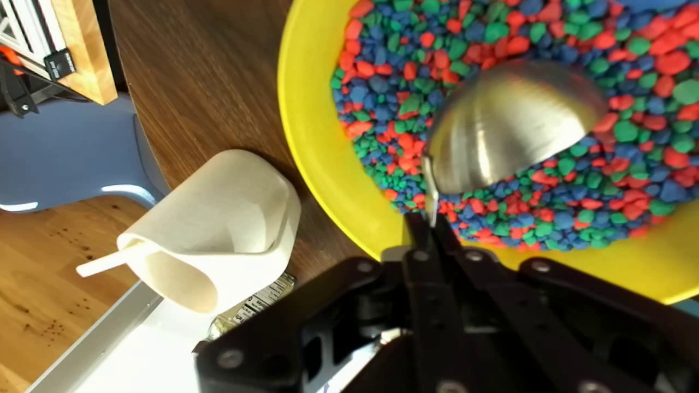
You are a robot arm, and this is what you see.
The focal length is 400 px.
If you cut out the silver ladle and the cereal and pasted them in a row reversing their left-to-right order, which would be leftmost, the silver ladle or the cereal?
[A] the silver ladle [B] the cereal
[A]
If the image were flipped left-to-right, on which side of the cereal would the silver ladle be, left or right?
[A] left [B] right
[A]
